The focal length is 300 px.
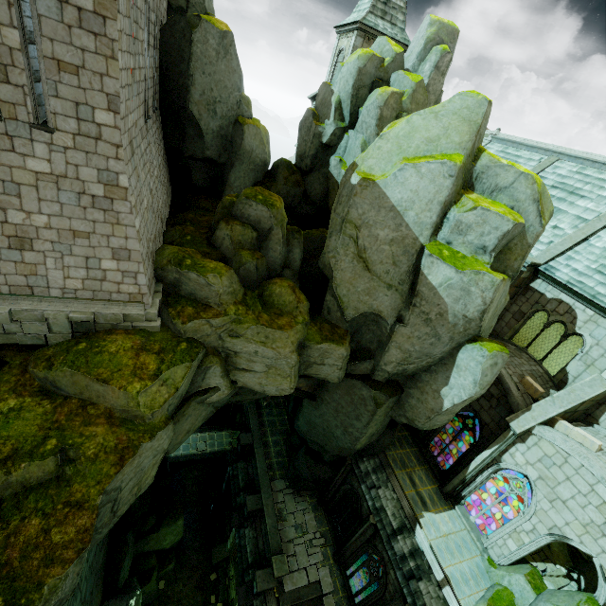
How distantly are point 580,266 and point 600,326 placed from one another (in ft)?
10.8

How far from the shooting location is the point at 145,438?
26.6 ft

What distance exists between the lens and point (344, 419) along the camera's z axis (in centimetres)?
1468

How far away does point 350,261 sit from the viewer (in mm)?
12273

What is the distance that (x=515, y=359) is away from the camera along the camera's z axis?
15766mm

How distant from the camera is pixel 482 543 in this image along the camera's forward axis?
14781mm

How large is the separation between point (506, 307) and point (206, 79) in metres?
20.3

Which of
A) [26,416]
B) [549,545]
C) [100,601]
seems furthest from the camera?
[549,545]

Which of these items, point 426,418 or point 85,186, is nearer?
point 85,186

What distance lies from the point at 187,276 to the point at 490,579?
61.6 feet

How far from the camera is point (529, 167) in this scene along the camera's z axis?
818 inches

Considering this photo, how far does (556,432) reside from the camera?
12484mm

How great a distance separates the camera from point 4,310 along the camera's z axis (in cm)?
840

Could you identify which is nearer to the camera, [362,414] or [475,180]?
[475,180]

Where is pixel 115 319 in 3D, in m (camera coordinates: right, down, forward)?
(-5.99, 0.53, 9.65)

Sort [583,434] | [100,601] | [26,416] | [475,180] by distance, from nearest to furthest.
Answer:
[26,416] < [475,180] < [583,434] < [100,601]

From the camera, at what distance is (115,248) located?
8.97 meters

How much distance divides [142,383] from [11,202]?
5.71m

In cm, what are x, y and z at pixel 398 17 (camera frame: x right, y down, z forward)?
(839, -2516, 2670)

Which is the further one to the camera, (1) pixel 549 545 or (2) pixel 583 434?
(1) pixel 549 545

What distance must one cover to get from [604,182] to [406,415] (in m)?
17.6

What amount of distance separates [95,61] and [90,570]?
1852cm

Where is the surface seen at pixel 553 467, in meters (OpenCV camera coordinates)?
(10.19, 6.68, 12.33)
